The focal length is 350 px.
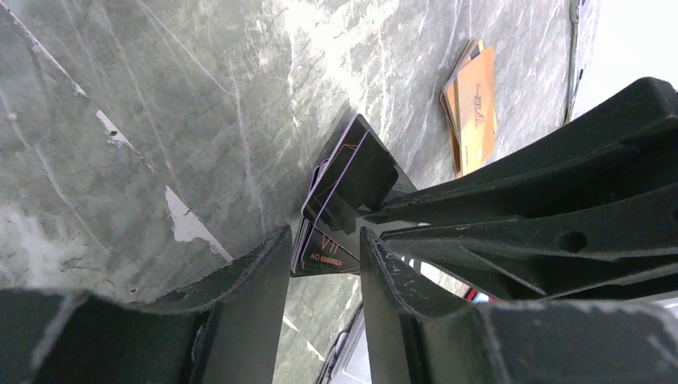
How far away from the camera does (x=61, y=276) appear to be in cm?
9.6

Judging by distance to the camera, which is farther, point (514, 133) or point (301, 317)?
point (514, 133)

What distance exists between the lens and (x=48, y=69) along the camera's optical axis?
0.083 meters

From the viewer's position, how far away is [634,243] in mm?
115

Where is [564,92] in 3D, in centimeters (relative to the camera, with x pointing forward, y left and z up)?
(45.6, -30.3, 13.6)

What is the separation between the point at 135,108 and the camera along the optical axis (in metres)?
0.099

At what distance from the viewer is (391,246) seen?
0.170m

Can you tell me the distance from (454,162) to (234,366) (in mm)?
226

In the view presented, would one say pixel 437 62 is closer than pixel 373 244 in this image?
No

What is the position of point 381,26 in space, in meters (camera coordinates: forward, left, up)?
(0.166, -0.021, 0.081)

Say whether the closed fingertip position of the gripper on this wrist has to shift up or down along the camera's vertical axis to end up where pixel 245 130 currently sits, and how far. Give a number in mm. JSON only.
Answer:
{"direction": "up", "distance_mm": 41}

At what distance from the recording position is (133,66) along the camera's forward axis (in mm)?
96

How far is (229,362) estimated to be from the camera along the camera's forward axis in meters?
0.068

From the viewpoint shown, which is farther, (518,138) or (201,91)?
(518,138)

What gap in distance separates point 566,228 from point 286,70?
0.405ft

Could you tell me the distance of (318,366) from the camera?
0.196 meters

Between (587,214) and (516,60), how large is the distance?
0.225 meters

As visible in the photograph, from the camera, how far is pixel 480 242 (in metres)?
0.147

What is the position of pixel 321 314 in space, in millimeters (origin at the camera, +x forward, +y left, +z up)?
(187, 9, -65)

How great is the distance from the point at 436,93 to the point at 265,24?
0.428 feet

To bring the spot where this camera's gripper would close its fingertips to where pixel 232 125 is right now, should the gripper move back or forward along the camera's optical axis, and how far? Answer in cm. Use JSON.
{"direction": "back", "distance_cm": 2.7}

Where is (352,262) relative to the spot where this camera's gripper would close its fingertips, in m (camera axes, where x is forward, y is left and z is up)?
(0.034, -0.013, -0.018)

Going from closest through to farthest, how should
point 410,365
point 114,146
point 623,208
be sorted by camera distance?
point 410,365 < point 114,146 < point 623,208

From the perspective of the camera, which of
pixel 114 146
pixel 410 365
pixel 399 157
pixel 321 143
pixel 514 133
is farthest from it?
pixel 514 133

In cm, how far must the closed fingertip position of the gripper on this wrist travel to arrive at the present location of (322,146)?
4.0

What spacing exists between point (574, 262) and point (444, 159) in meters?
0.116

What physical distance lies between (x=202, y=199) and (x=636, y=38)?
689 mm
